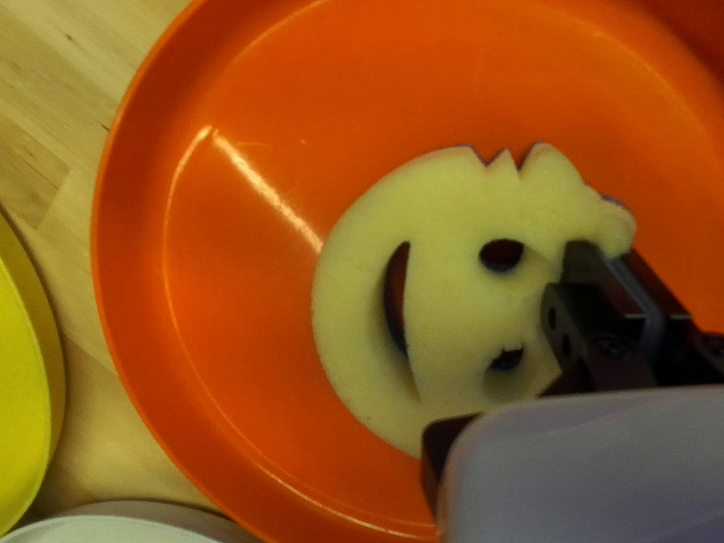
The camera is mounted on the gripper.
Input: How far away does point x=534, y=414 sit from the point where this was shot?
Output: Approximately 7.4 cm.
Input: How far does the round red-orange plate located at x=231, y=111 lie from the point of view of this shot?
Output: Approximately 19.5 cm.
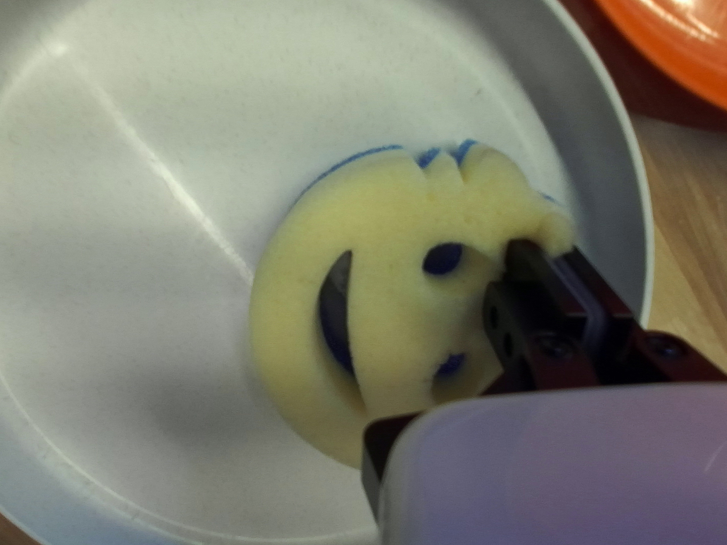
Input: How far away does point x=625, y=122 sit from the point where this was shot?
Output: Approximately 16.3 cm.
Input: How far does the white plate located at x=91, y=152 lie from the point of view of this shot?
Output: Approximately 17.4 cm.
